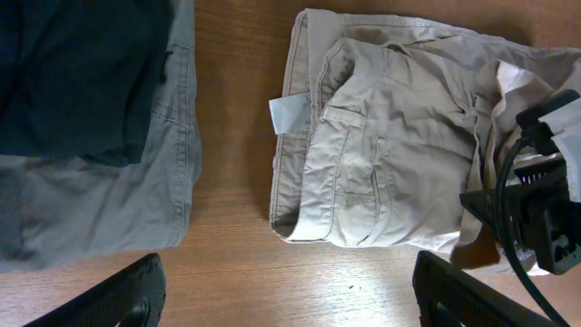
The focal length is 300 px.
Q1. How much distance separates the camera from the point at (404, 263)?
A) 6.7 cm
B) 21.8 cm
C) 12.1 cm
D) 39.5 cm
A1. D

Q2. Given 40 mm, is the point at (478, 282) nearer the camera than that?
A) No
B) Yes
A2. A

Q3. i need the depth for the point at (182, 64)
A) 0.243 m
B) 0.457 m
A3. A

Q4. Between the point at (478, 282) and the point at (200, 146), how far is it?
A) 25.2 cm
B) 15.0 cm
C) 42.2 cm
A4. A

